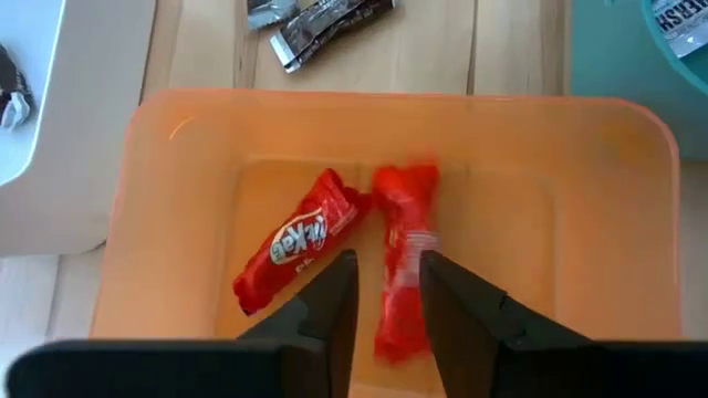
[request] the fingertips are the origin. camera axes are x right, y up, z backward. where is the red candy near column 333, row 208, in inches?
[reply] (-0.8, 0.6, -1.9)
